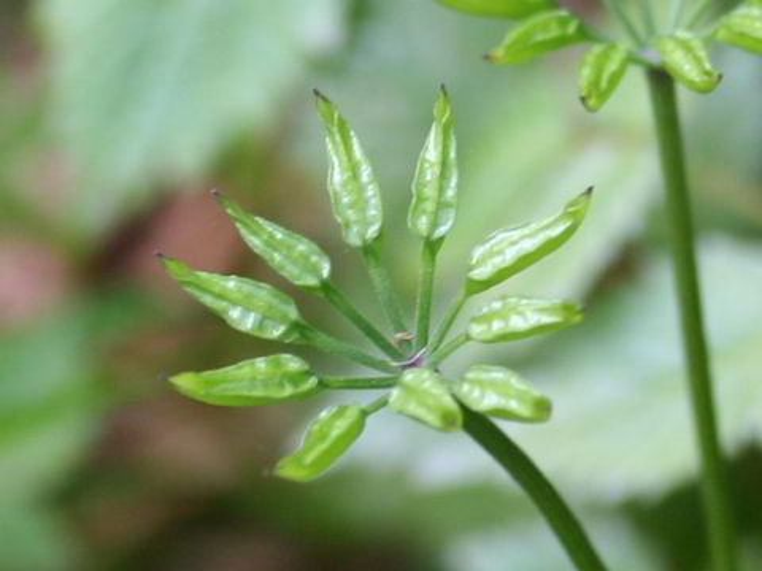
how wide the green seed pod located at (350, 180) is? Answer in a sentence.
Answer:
The real-world width of the green seed pod located at (350, 180) is close to 0.3 cm.
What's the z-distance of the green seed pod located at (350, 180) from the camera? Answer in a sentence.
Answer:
Along the camera's viewing axis, the green seed pod located at (350, 180) is 12.8 cm out.
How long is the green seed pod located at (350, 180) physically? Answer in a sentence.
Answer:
At full length, the green seed pod located at (350, 180) measures close to 1.0 cm.
